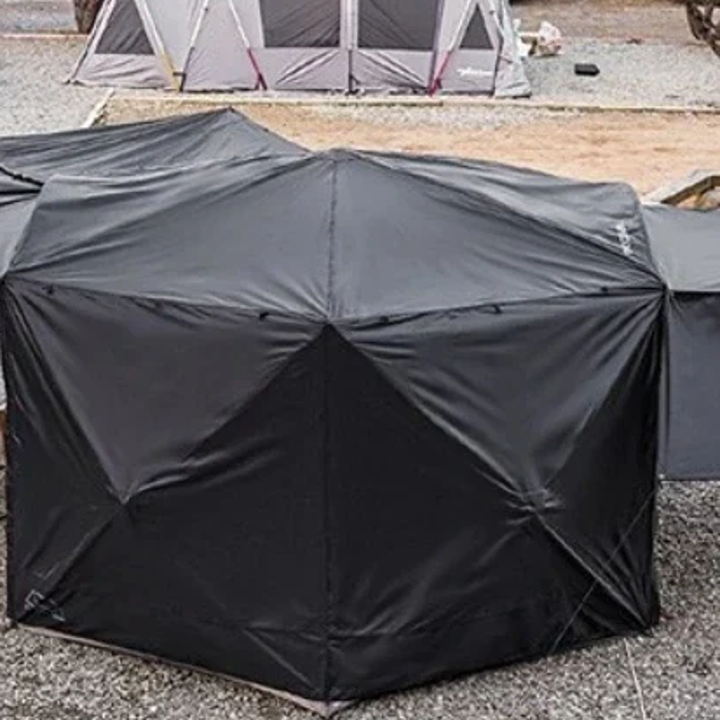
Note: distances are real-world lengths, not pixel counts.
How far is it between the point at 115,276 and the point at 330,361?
3.26 feet

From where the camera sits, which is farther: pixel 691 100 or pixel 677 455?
pixel 691 100

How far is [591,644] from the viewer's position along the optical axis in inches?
248

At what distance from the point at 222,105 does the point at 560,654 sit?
36.9ft

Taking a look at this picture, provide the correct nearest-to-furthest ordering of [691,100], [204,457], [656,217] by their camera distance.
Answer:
[204,457] < [656,217] < [691,100]

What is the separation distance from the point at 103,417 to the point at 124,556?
559 millimetres

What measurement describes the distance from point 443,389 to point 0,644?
213 cm

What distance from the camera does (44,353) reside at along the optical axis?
20.1 ft

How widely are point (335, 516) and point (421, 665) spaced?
704 millimetres

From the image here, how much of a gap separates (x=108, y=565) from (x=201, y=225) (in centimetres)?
142

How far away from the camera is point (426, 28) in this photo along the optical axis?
17491 millimetres

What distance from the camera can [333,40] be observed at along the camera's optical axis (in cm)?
1746

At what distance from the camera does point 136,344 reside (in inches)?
234

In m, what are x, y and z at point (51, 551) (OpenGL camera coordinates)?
(-1.26, -0.78, -6.24)

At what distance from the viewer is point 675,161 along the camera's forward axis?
1446cm

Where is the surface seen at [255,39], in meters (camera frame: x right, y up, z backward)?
(-1.19, 3.64, -17.52)

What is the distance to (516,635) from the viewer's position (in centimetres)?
610

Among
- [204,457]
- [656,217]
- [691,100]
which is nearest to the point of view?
[204,457]

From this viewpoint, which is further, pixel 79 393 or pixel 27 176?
pixel 27 176

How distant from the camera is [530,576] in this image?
19.9 feet

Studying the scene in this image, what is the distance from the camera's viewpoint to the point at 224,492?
231 inches

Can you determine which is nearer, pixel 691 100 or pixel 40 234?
pixel 40 234

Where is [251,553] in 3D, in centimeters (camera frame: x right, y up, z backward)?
(-41, -74, -587)
